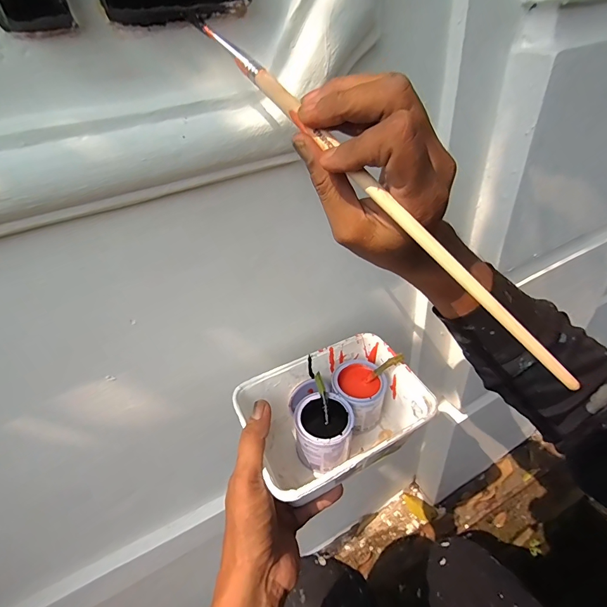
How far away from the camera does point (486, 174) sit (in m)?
0.457

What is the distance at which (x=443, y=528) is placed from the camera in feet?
2.874

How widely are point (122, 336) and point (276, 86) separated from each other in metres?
0.263

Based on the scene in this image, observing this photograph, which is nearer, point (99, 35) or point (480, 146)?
point (99, 35)

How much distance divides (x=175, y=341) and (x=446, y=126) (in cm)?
37.3

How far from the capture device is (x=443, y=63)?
0.370m

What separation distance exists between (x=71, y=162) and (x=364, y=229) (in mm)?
204

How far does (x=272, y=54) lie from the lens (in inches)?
11.16

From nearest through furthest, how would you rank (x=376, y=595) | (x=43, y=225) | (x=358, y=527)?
(x=43, y=225)
(x=376, y=595)
(x=358, y=527)

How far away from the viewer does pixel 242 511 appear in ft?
0.921

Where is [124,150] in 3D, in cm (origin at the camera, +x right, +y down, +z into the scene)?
(-12.6, -10.8, 26.1)

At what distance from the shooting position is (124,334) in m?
0.358

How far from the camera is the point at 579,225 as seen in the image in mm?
566

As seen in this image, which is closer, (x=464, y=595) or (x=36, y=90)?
(x=36, y=90)

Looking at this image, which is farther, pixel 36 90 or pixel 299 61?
pixel 299 61

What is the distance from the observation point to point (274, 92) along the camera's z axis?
0.746ft

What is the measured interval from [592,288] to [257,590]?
765 mm

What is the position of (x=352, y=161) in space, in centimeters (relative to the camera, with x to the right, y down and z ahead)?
(2.6, -7.6, 19.8)

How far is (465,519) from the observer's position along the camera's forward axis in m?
0.888

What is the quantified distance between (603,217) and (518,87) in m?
0.345

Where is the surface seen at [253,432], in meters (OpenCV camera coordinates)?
(-0.041, 0.107, 0.306)

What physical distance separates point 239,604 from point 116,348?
24.1cm

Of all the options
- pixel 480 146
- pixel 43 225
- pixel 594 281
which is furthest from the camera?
pixel 594 281
